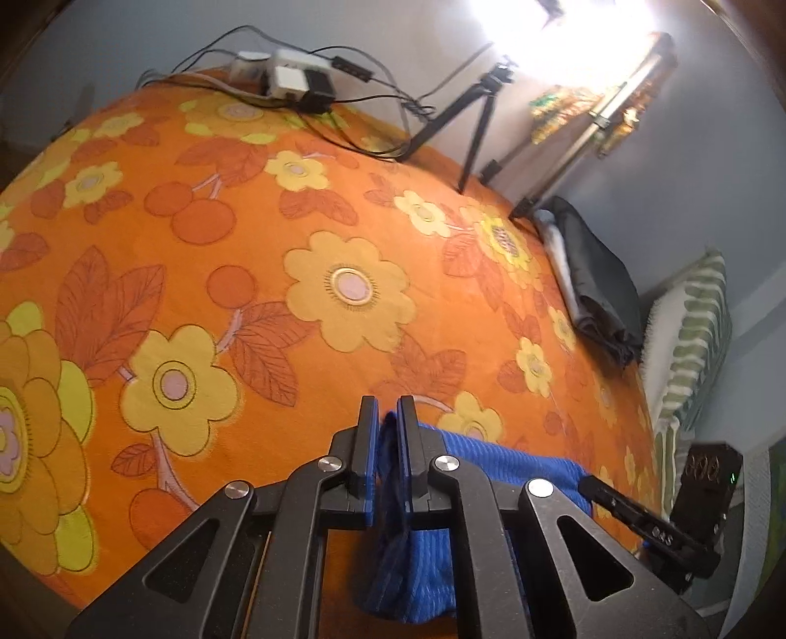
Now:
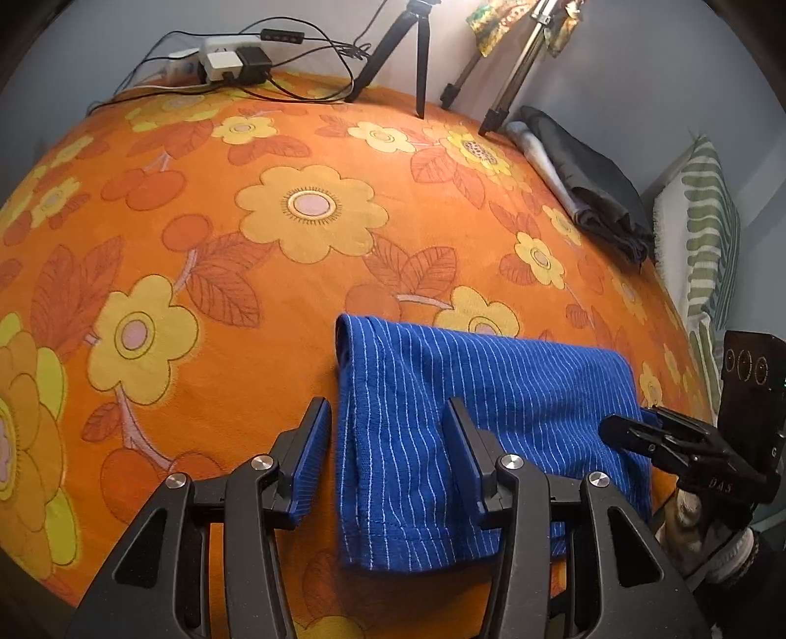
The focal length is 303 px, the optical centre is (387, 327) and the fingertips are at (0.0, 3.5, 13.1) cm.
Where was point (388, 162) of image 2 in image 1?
[424, 247]
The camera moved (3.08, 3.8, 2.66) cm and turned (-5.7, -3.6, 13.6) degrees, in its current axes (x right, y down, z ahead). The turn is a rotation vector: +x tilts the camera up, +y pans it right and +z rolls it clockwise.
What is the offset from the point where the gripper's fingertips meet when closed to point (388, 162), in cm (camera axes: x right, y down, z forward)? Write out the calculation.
Match in image 1: (424, 247)
Lens distortion: too large to triangulate
Estimated depth ~ 25.2 cm
Right of the camera ~ 0.0 cm
Down from the camera ~ -15.3 cm
Offset = (right, down, depth) - fingertips = (0.0, -15.3, 25.2) - (0.0, 3.5, 13.1) = (0.0, -18.8, 12.1) cm
Between the fingers? no
